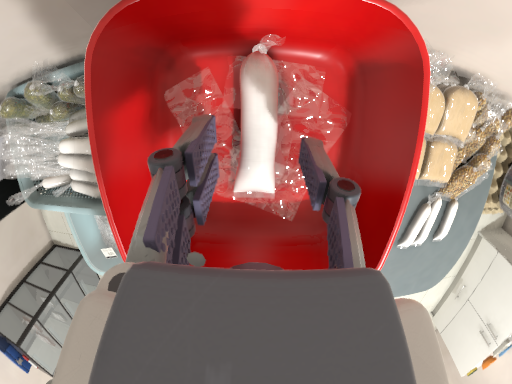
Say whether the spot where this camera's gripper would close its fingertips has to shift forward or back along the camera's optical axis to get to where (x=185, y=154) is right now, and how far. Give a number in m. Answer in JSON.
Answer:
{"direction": "back", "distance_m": 0.037}

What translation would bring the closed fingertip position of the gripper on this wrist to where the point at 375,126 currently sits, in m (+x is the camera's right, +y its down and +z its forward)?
(0.082, -0.029, 0.013)

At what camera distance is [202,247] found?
0.653 feet

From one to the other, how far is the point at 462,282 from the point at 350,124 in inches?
86.00

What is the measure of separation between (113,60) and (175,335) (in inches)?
5.97

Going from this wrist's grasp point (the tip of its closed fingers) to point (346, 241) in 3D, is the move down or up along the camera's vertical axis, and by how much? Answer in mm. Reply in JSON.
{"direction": "down", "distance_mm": 34}

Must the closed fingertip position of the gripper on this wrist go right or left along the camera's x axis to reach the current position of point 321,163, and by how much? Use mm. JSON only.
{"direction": "right", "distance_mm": 31}

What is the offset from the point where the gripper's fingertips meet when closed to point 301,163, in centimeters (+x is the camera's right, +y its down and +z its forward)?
(2.7, -0.1, 1.0)

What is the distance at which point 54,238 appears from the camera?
1311 millimetres

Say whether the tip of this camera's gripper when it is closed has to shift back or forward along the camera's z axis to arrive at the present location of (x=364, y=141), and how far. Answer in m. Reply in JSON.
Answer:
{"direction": "forward", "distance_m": 0.028}

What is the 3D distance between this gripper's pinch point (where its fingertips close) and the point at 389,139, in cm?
8.8

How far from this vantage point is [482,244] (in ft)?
3.835

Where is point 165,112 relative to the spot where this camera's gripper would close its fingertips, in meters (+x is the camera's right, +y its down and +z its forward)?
(-0.073, -0.046, 0.036)

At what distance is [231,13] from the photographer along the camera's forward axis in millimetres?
108

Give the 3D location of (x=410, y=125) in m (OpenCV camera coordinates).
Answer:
(0.091, -0.039, 0.113)

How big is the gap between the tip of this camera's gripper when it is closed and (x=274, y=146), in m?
0.036

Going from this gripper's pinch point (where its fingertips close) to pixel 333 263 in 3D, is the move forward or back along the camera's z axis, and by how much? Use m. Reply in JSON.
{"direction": "back", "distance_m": 0.053}

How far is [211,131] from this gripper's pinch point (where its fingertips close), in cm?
3.2

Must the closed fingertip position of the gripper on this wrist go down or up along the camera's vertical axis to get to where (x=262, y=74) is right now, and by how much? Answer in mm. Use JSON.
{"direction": "up", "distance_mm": 58}

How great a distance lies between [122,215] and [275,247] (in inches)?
5.07
